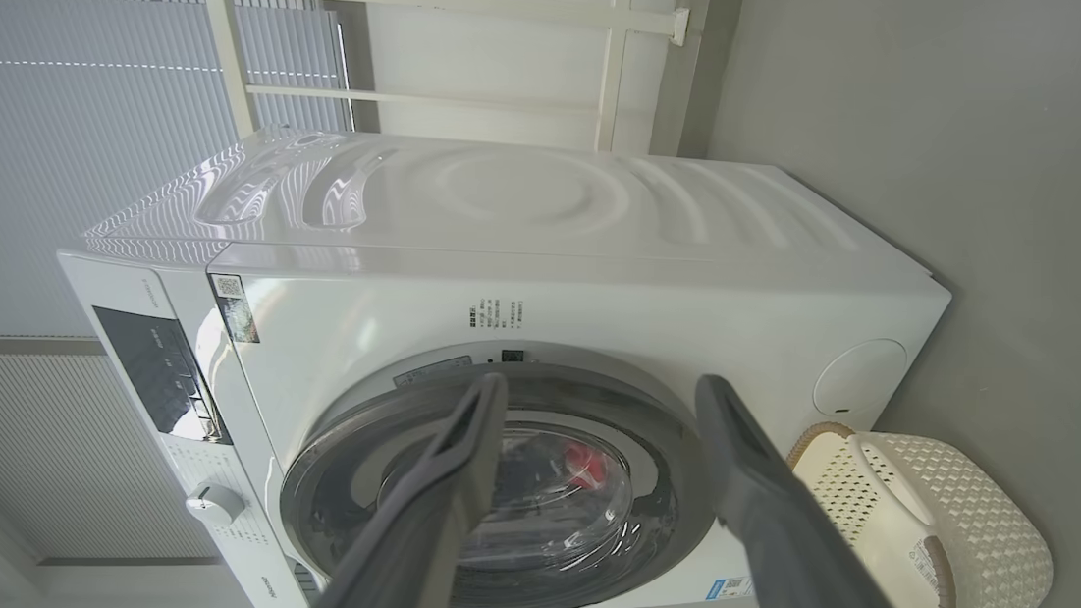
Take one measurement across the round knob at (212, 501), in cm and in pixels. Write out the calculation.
Actual span ≈ 4.9 cm
Endpoints: (198, 487), (232, 521)
Span in pixels = √((232 - 198)² + (521 - 487)²) = 48 px
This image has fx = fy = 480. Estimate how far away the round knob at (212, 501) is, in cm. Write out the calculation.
Depth = focal length × actual span / span in pixels = 480 × 4.9 / 48 = 49.0 cm
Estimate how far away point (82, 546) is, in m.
2.05
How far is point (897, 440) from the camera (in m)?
0.46
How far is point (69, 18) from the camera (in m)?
1.04
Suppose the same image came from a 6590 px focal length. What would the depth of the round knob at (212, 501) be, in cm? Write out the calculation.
Depth = focal length × actual span / span in pixels = 6590 × 4.9 / 48 = 672.7 cm
